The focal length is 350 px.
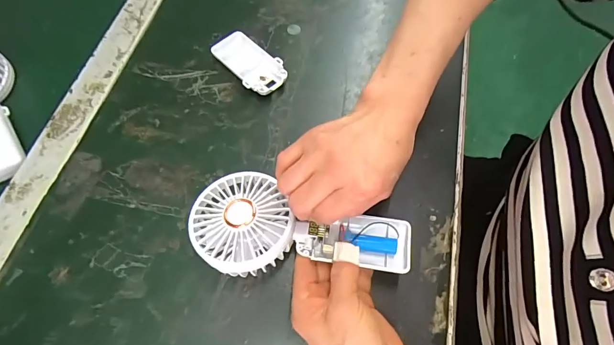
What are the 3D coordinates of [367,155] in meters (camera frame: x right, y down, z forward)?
(0.042, -0.012, 0.242)

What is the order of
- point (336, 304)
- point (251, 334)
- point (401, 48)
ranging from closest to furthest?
point (336, 304) → point (401, 48) → point (251, 334)

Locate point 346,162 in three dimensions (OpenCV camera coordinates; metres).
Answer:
(0.027, -0.007, 0.239)

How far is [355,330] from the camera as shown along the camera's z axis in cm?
22.9

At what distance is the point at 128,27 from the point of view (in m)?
0.43

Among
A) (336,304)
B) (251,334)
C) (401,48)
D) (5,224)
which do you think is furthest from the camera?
(5,224)

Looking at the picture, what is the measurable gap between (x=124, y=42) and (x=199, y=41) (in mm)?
89

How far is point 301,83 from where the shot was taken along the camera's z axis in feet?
1.32

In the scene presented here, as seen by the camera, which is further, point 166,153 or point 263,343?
point 166,153

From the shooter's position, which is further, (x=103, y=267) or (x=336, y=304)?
(x=103, y=267)

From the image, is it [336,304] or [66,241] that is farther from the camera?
[66,241]

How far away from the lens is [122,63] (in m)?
0.41

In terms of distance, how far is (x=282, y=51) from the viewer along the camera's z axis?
16.71 inches

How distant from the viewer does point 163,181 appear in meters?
0.35

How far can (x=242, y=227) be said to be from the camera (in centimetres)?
27.9

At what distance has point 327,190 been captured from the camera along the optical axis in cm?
24.8

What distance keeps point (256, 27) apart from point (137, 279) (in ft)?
1.06

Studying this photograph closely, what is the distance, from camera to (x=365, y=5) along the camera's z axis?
46.0 cm

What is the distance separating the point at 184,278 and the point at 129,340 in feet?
0.21

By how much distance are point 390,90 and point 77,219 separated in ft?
1.02

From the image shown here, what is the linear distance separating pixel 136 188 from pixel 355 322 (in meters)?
0.25

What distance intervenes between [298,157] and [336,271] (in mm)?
89

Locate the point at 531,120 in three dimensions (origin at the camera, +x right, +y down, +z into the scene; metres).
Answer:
(0.892, -0.207, 1.377)
